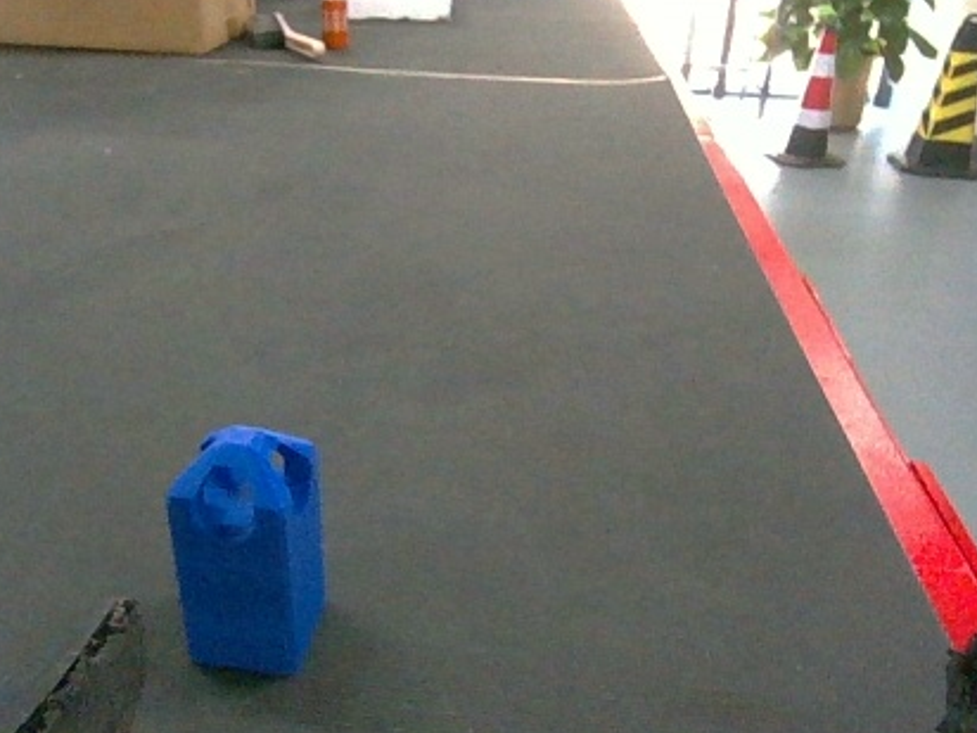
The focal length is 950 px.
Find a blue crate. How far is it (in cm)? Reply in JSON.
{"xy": [245, 504], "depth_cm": 34.1}
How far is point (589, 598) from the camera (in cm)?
41.2
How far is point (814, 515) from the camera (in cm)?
47.3
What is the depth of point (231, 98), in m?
1.24
